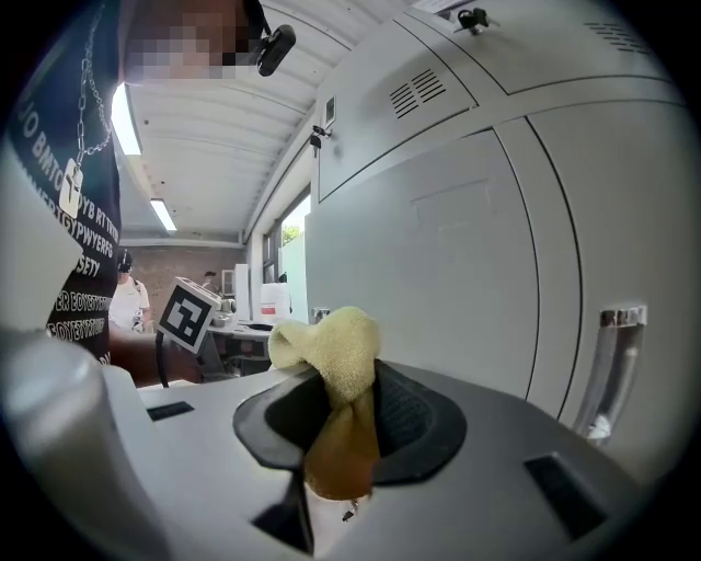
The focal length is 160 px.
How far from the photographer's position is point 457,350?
11.0 centimetres

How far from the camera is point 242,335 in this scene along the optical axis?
176mm

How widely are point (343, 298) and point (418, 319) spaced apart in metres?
0.098

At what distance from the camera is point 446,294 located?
4.68 inches

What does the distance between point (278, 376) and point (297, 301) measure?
2325 mm

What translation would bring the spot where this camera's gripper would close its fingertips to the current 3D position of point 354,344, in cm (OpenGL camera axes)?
(0.9, 1.4, 1.2)

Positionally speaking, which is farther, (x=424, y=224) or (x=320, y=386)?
(x=424, y=224)

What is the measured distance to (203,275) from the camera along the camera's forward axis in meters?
3.324

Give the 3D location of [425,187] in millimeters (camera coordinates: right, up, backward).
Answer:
(66, 81, -130)

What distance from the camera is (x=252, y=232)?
3420 millimetres

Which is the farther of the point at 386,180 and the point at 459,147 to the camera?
the point at 386,180

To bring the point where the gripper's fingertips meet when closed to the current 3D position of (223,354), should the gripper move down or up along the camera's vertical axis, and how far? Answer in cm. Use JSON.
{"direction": "down", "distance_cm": 4.1}

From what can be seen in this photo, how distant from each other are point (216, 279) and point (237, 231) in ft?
4.446

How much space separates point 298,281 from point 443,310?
88.62 inches

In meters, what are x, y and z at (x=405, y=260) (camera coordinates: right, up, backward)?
(0.049, 0.017, -0.146)

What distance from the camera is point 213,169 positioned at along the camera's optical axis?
159.5 centimetres

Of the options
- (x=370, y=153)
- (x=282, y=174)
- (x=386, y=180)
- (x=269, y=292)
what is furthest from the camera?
(x=282, y=174)

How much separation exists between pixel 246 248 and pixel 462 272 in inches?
189.52

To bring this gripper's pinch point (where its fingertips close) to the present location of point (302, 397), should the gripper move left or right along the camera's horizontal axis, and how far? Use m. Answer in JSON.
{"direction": "left", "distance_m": 0.017}

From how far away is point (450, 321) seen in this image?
0.115m

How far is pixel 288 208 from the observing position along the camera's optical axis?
2486 mm

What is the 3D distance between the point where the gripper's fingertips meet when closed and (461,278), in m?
0.104

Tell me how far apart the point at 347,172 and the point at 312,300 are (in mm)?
202

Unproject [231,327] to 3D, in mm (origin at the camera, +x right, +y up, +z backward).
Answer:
(-158, -63, -186)

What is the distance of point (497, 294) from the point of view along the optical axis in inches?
3.61

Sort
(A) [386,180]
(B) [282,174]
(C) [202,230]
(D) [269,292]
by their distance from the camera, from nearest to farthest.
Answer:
1. (A) [386,180]
2. (D) [269,292]
3. (B) [282,174]
4. (C) [202,230]
